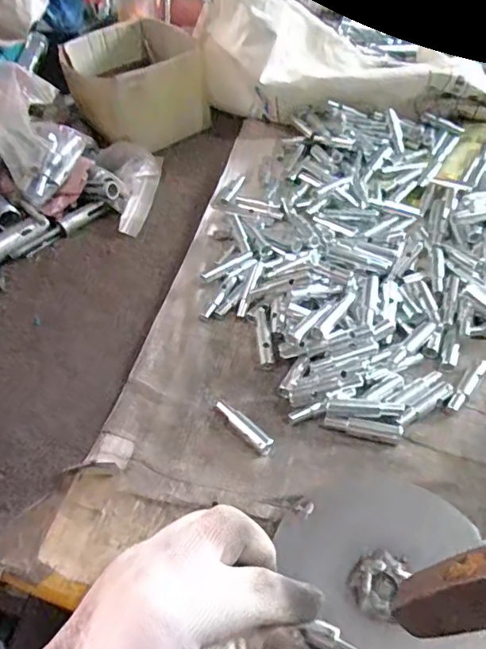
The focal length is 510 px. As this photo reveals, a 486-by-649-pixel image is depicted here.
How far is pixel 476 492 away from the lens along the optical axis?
31.2 centimetres

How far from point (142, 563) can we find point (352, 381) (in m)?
0.186

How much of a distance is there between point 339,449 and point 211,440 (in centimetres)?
8.7

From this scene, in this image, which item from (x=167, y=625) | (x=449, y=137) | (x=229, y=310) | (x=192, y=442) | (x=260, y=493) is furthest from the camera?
(x=449, y=137)

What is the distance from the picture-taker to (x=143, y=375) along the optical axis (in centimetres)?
39.5

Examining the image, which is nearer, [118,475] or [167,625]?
[167,625]

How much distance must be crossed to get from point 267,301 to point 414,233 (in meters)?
0.166

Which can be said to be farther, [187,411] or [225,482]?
[187,411]

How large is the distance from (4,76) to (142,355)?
0.322 meters

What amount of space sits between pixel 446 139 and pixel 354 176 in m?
0.133

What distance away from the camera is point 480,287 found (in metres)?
0.403

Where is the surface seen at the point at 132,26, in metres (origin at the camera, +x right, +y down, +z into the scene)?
(-0.147, -0.396, 0.679)

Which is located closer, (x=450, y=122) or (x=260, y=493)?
(x=260, y=493)

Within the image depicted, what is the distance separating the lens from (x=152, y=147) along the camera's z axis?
624 mm

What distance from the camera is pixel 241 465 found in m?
0.337

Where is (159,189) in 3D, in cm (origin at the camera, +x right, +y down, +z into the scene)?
(-9.5, -15.3, 58.0)

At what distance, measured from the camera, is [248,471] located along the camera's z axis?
33.3 centimetres

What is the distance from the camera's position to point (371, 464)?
1.083ft

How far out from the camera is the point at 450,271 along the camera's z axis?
0.427 m

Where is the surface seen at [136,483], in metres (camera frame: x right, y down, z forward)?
(-0.068, 0.102, 0.328)

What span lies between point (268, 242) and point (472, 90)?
1.054ft

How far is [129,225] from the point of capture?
0.533 metres

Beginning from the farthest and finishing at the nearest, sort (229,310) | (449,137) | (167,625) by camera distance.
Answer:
(449,137)
(229,310)
(167,625)
